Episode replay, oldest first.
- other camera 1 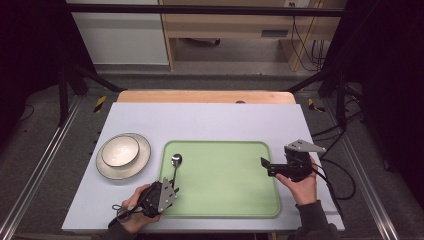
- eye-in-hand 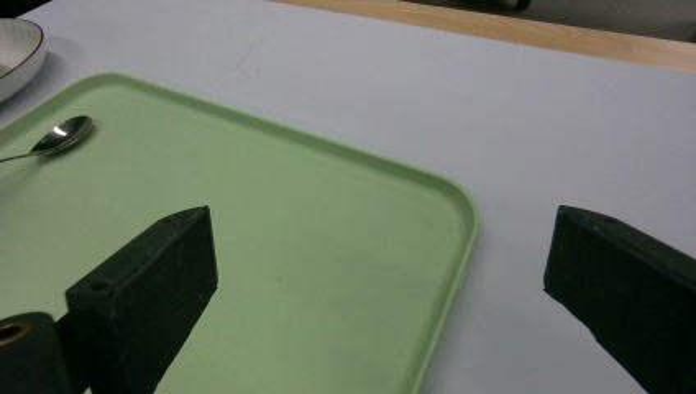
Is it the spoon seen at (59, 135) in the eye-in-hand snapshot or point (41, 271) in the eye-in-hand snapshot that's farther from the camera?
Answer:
spoon seen at (59, 135) in the eye-in-hand snapshot
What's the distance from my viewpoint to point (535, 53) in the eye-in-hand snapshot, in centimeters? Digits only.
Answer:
32.8
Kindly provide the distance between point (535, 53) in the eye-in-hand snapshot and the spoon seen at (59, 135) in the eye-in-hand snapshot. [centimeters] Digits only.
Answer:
41.8
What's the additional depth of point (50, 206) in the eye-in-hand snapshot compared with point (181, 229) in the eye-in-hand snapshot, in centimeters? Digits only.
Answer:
17.4
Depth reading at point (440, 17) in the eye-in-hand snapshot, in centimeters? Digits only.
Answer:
42.1
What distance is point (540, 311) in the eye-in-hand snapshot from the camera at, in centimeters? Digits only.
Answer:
18.2
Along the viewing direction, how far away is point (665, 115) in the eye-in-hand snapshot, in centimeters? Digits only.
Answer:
26.4
